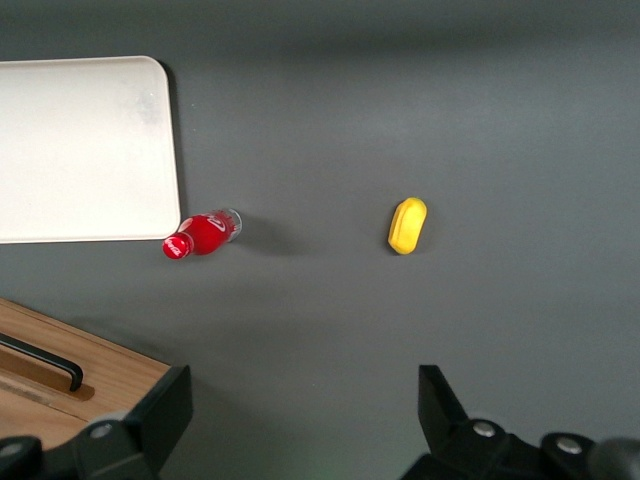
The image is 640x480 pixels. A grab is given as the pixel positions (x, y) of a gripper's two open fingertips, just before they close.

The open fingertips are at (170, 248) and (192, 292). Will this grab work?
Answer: No

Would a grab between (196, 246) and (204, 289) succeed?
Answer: No

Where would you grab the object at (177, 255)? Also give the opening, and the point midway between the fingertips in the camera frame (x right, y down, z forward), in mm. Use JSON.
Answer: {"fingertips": [[181, 220], [201, 258]], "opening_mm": 49, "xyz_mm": [-155, -2, 448]}

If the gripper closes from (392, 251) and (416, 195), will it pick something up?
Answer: Yes

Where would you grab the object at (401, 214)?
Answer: [[382, 216], [425, 231]]

